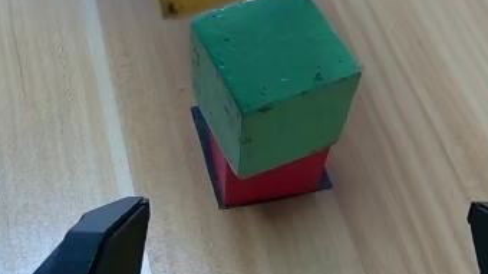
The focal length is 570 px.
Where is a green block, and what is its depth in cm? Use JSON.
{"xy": [274, 71], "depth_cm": 16.7}
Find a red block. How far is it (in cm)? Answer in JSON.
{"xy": [296, 177], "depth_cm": 22.3}
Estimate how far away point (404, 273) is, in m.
0.224
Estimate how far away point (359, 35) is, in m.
0.285
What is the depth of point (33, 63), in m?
0.260
